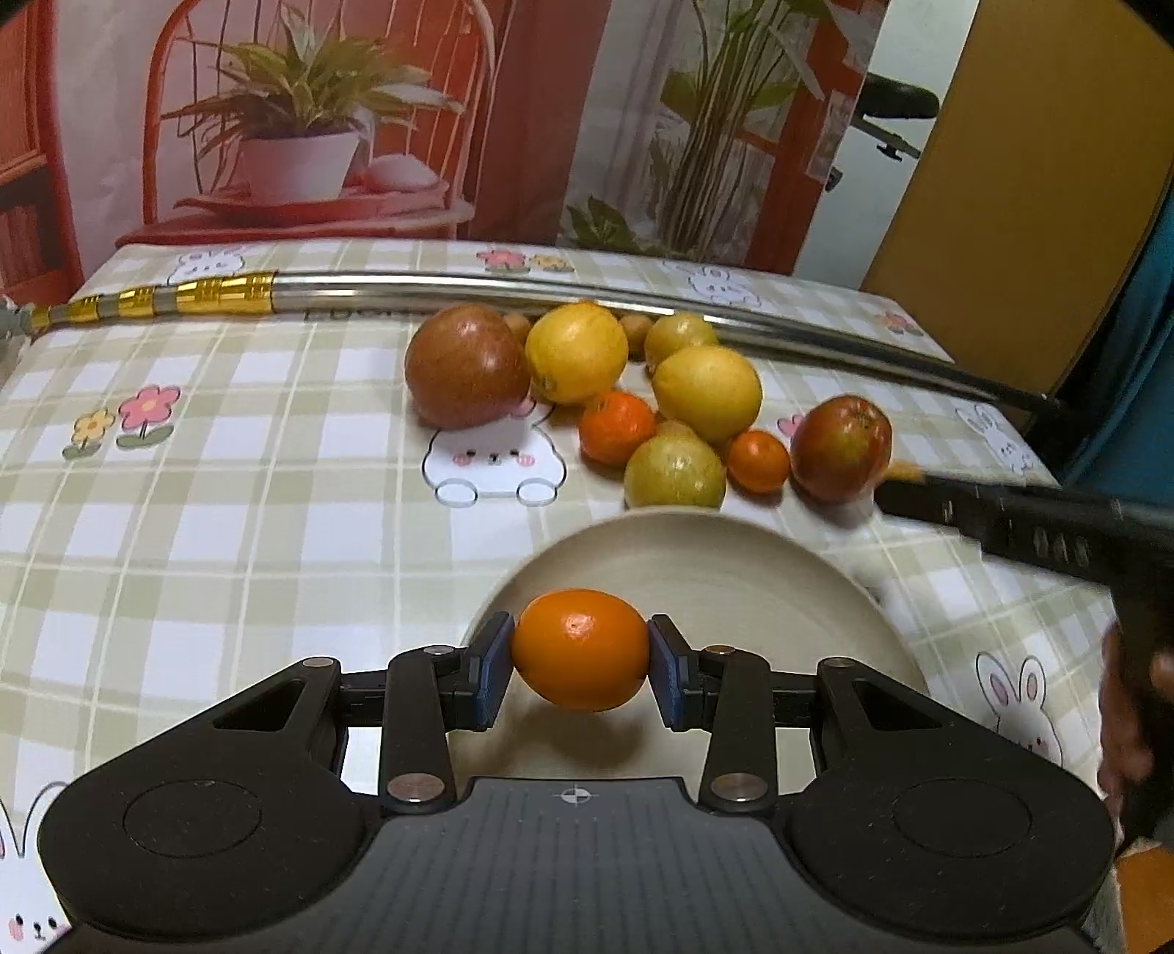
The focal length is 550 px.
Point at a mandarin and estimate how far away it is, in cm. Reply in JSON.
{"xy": [580, 650], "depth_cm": 12.7}
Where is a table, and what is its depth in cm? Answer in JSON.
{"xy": [221, 514], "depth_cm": 21.3}
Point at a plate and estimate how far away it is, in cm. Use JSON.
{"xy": [734, 558], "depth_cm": 23.7}
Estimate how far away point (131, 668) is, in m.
0.155
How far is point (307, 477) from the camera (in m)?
0.238
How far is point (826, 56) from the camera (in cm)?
50.6
